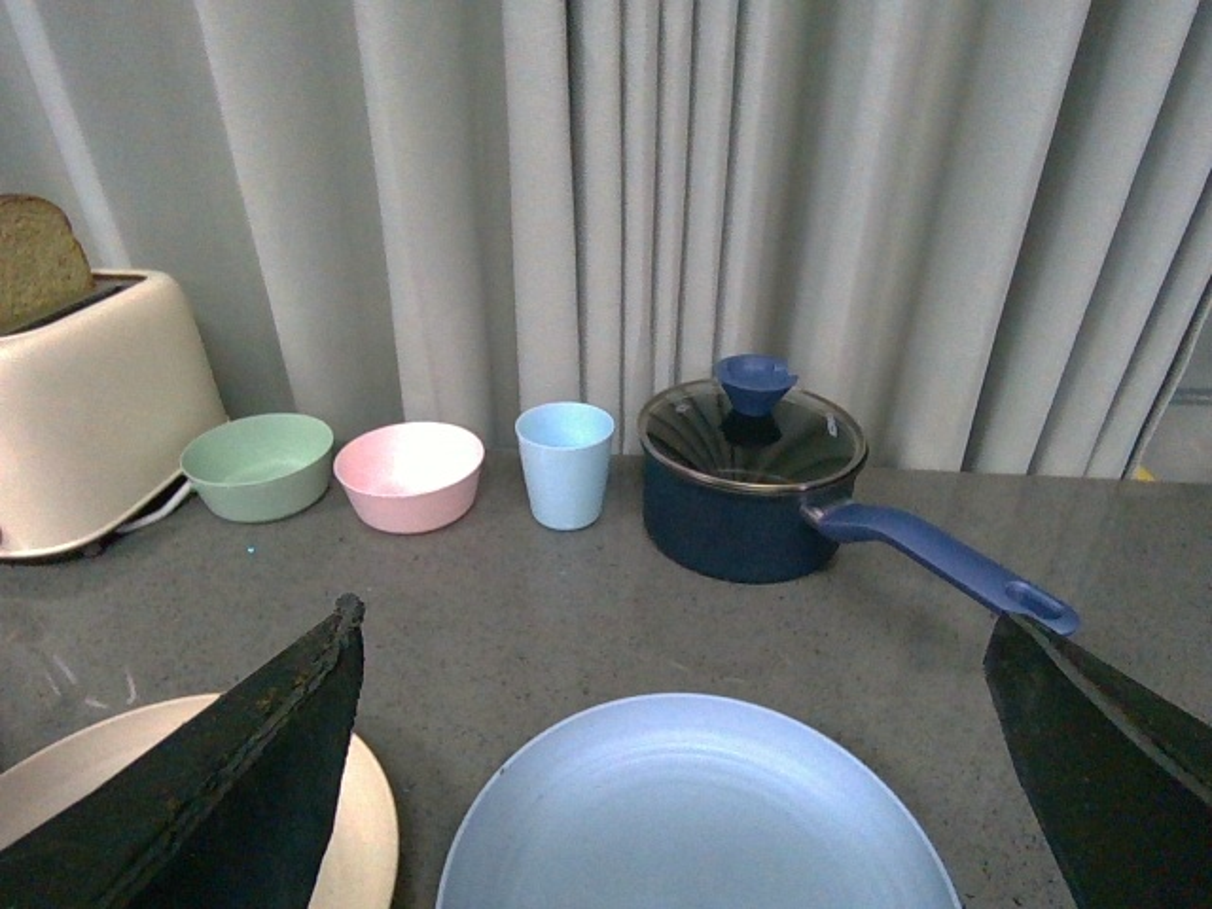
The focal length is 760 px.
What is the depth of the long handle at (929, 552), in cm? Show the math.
True size: about 16.4 cm
Opposite edges: (827, 506), (1078, 620)
Size in the image = sqrt((1078 - 827)^2 + (620 - 506)^2) = 276 px
Depth = focal length * true size / size in the image = 760 * 16.4 / 276 = 45.2 cm
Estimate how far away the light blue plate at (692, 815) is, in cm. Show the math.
True size: about 20.3 cm
Opposite edges: (476, 801), (898, 801)
Size in the image = 898 - 476 = 422 px
Depth = focal length * true size / size in the image = 760 * 20.3 / 422 = 36.6 cm
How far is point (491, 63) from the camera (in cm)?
56.2
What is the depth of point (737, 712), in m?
0.410
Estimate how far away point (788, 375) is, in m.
0.542
